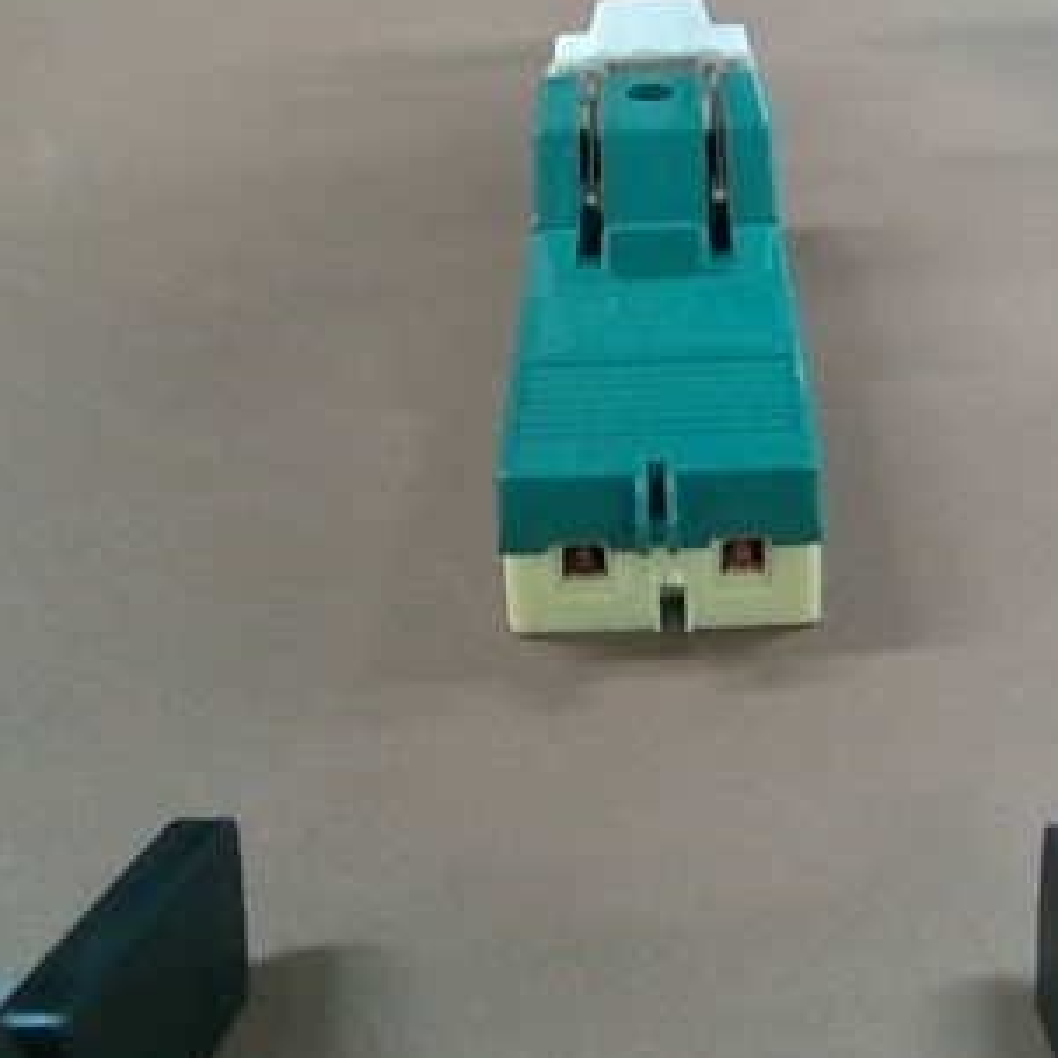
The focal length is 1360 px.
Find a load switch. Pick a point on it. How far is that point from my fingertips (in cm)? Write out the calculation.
Where the fingertips would meet: at (641, 907), depth ≈ 16.4 cm
Load switch: at (658, 382), depth ≈ 19.3 cm
Forward = object depth − fingertip depth = 19.3 − 16.4 = 2.9 cm
Right of the fingertips ≈ 0.1 cm
Down from the fingertips ≈ -6.4 cm
Total distance = √(forward² + right² + down²) = √(2.9² + 0.1² + (-6.4)²) = 7.0 cm
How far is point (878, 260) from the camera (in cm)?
28.9
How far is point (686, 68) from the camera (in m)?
0.25
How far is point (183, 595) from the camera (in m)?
0.20
